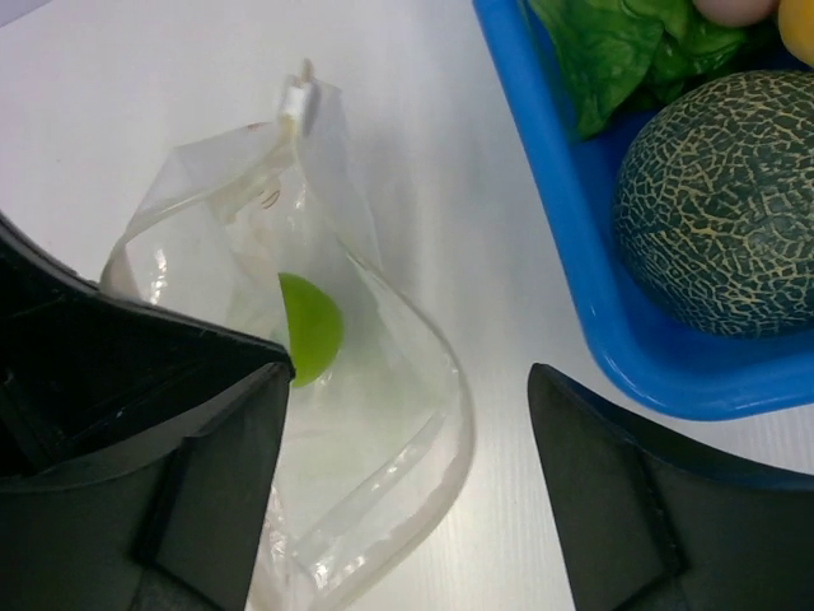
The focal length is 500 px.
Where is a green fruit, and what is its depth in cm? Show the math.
Pixel: (314, 317)
Edges: (308, 282), (320, 374)
Size in the image = sqrt((320 - 308)^2 + (374 - 282)^2) = 93 px
Actual size ≈ 6.9 cm
Distance from the camera = focal length * actual size / size in the image = 500 * 6.9 / 93 = 37.1 cm
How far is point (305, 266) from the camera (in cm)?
39.5
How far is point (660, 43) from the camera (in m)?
0.242
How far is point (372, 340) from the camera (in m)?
0.379
